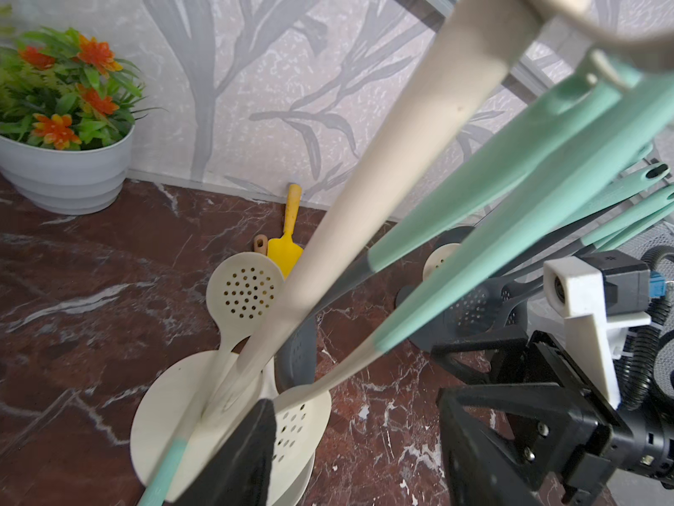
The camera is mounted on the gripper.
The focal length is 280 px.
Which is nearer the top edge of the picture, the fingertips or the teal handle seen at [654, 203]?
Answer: The teal handle seen at [654, 203] is nearer the top of the picture than the fingertips.
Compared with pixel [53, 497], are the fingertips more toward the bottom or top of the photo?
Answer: The fingertips are closer to the top edge than pixel [53, 497].
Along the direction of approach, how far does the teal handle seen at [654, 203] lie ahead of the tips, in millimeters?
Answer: Still 245 millimeters.
